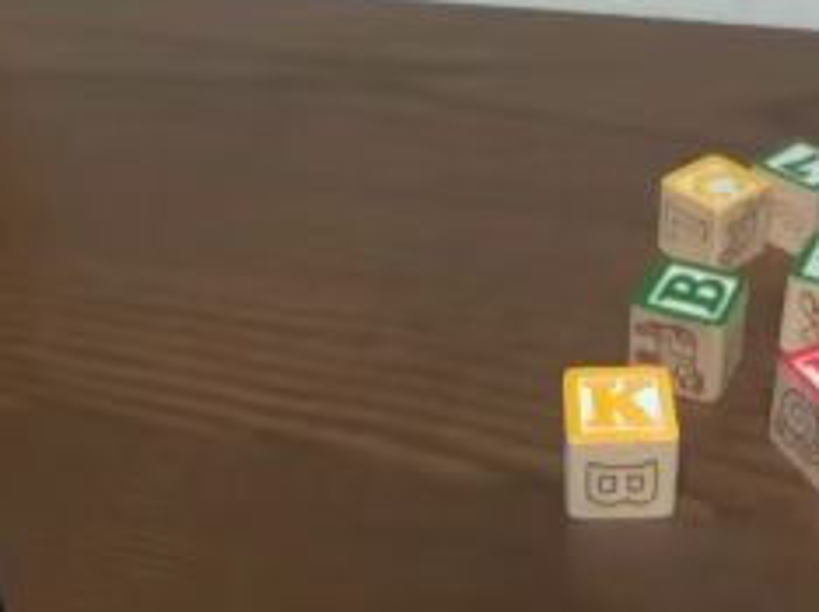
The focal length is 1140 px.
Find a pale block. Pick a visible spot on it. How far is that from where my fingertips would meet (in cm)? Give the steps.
Where the fingertips would meet: pixel (529, 610), depth ≈ 9.5 cm
Pale block: pixel (621, 421), depth ≈ 30.6 cm
Ahead = object depth − fingertip depth = 30.6 − 9.5 = 21.1 cm
Right of the fingertips ≈ 2.2 cm
Down from the fingertips ≈ 2.4 cm
Straight-line distance = √(ahead² + right² + down²) = √(21.1² + 2.2² + 2.4²) = 21.3 cm
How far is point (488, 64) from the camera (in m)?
0.574
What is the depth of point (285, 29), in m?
0.612
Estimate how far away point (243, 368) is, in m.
0.374
